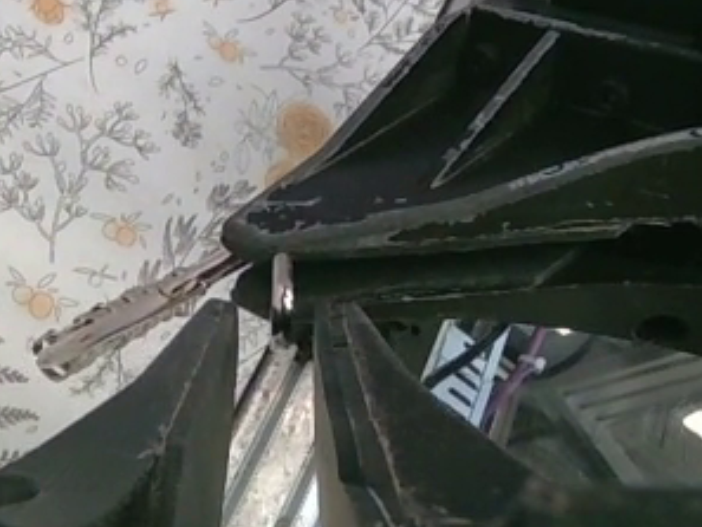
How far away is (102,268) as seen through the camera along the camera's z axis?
44.9 centimetres

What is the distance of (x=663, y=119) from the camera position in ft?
0.585

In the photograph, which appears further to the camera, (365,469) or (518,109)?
(518,109)

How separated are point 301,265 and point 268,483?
31.8 cm

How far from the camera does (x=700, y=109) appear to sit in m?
0.173

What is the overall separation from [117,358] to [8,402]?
0.182 ft

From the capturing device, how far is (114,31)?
497mm

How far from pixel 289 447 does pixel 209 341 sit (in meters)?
0.365

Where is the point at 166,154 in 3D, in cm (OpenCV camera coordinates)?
(-10.0, -5.9, 48.9)

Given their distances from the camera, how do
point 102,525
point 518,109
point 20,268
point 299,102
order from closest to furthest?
1. point 102,525
2. point 518,109
3. point 20,268
4. point 299,102

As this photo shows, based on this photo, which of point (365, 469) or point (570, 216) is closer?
point (365, 469)

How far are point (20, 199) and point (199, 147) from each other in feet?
0.349

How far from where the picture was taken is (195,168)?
1.630 feet

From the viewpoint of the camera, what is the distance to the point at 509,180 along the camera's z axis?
0.171 meters

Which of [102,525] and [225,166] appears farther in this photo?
[225,166]

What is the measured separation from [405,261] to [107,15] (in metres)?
0.385

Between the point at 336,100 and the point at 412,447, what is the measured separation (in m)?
0.496

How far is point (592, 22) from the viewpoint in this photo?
0.619 ft

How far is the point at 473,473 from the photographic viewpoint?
0.081 m

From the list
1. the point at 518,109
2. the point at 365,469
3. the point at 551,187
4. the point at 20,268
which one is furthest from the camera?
the point at 20,268

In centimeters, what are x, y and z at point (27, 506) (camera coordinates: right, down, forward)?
(-2.4, 1.8, 6.7)

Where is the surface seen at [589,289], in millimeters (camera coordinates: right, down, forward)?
(43, 5, 172)

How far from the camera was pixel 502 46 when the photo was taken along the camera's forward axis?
0.635ft
